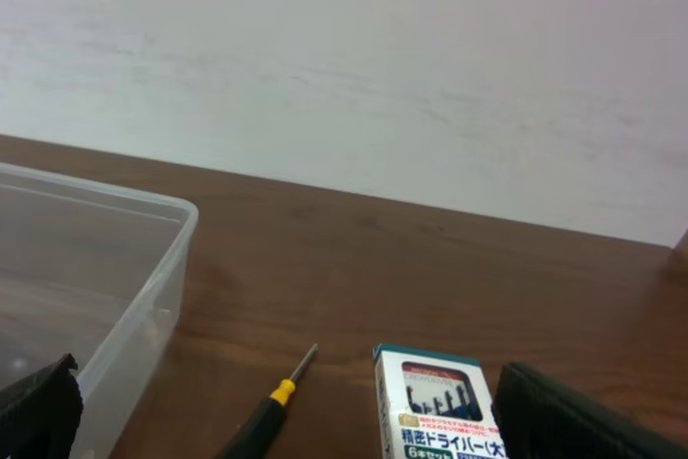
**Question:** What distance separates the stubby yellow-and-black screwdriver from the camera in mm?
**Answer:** 269

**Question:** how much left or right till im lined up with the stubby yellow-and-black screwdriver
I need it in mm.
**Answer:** 14 to the left

